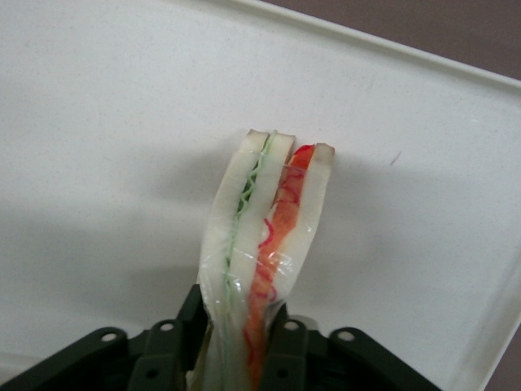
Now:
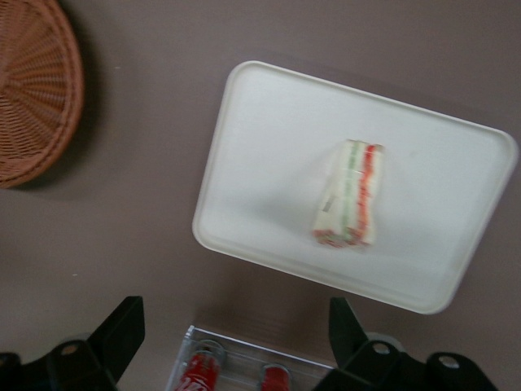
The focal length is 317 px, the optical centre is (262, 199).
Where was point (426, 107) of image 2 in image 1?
[423, 50]
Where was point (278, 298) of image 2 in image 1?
out of view
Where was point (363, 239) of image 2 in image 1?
hidden
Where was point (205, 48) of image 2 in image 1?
out of view
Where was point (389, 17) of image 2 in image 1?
out of view
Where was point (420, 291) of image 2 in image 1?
out of view
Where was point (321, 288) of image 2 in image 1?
out of view
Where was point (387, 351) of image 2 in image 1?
on the gripper
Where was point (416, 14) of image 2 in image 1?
out of view
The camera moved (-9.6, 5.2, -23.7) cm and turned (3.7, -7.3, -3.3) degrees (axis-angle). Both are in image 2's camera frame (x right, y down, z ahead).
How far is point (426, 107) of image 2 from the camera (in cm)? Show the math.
In image 1: (423, 50)
Lens distortion: small
Corrected for the turn = (423, 50) rotated by (-3.7, 7.3, 3.3) degrees = (481, 75)
Disparity in x = 481 - 426 = 55 px
Pixels from centre = 481 - 262 = 219 px
Depth = (focal length · move right - pixels from centre · move ahead) / disparity = (317 · (-9.6) - 219 · (-23.7)) / 55 = (-3043.2 - (-5190.3)) / 55 = 2147.1 / 55 = 39.0 cm
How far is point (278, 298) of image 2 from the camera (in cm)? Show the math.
In image 1: out of view, so can't triangulate
Depth by eye ≈ 47.6 cm
